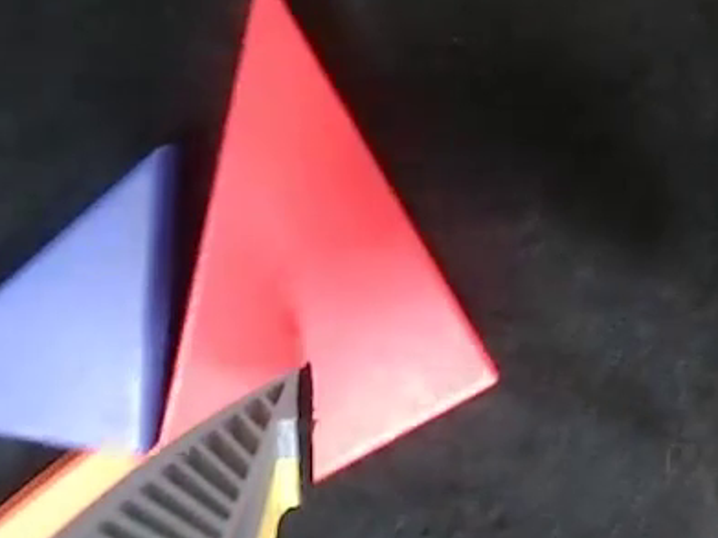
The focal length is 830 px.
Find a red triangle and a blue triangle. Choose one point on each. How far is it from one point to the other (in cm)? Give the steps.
Red triangle: at (314, 270), depth ≈ 13.5 cm
Blue triangle: at (57, 362), depth ≈ 14.2 cm
Difference across the image ≈ 4.6 cm
Depth difference = 14.2 - 13.5 = 0.7 cm
Distance = √(difference across the image² + depth difference²) = √(4.6² + 0.7²) = 4.7 cm
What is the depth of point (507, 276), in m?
0.14
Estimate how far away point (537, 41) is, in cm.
12.6
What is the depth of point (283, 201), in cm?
13.0
